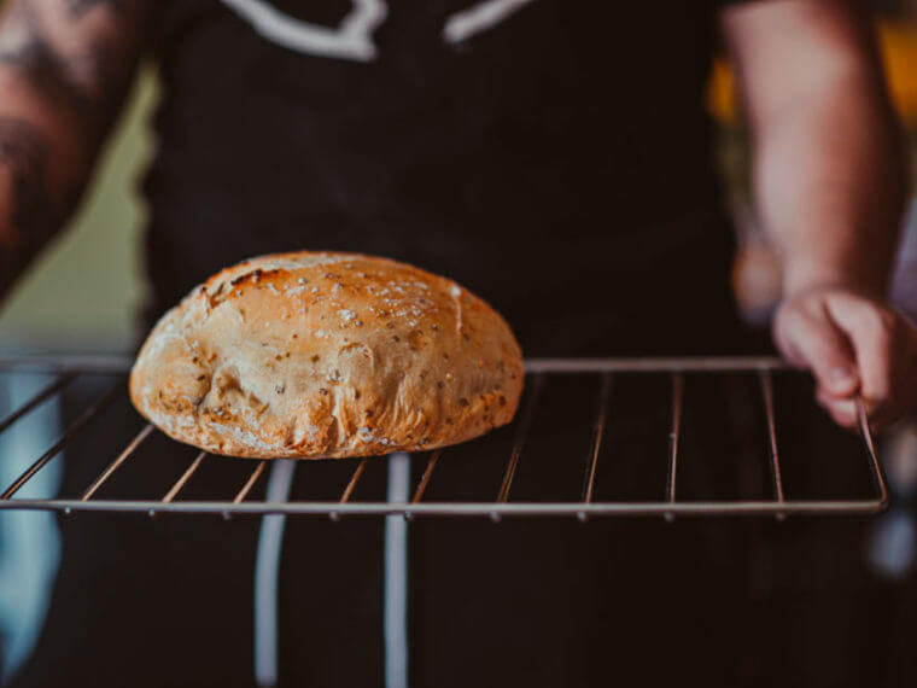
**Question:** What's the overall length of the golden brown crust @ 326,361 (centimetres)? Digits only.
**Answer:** 20.8

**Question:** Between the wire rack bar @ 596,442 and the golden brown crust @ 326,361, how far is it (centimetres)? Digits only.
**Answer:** 15.1

